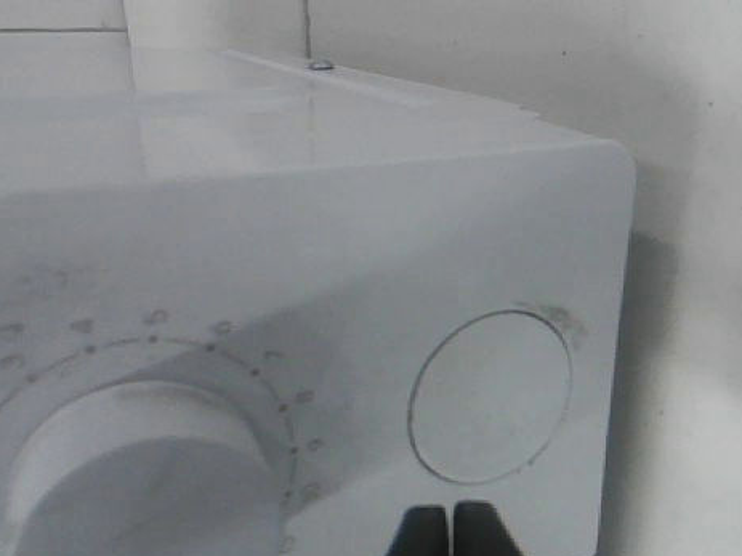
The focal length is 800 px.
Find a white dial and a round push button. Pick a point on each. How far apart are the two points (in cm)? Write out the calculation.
White dial: pixel (145, 511), depth: about 10.9 cm
Round push button: pixel (491, 396), depth: about 14.9 cm
Difference in the image plane: about 5.2 cm
Depth difference = 14.9 - 10.9 = 4.0 cm
Total distance = sqrt(difference in the image plane^2 + depth difference^2) = sqrt(5.2^2 + 4.0^2) = 6.6 cm
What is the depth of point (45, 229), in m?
0.106
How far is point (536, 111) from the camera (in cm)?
19.9
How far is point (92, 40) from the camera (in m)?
0.779
